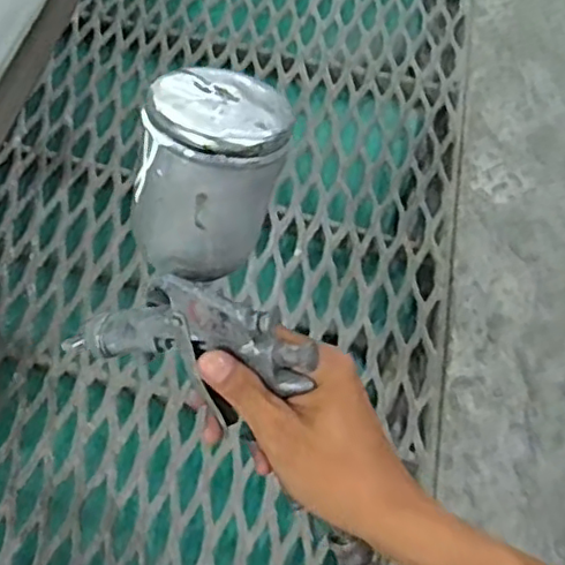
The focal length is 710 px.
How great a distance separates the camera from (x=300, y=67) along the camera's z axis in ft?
3.009

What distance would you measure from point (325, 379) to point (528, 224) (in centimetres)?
54.8

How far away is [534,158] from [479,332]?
247mm

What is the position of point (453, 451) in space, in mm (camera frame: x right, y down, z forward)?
(158, 160, 724)

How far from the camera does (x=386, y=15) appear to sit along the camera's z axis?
993 mm

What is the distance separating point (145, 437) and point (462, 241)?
0.415m

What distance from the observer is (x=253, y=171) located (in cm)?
35.4

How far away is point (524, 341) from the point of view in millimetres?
775

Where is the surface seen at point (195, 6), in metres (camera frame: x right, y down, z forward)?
(-0.120, -0.380, 0.945)

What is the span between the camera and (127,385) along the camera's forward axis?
0.700m

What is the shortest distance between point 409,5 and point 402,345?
1.672 feet

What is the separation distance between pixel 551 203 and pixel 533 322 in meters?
0.154

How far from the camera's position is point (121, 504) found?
0.655m

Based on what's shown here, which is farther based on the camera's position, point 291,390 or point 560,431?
point 560,431

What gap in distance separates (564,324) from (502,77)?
1.092 feet

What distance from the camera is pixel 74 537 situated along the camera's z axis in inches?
24.66

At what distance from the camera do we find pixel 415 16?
998 mm

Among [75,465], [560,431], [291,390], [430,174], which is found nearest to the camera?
[291,390]

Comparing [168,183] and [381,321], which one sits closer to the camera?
[168,183]

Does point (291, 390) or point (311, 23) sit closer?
point (291, 390)

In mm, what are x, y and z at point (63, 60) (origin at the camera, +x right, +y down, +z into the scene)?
(-280, -285, 861)

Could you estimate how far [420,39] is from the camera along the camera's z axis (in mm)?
978

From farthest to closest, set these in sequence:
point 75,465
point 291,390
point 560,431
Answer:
point 560,431 → point 75,465 → point 291,390
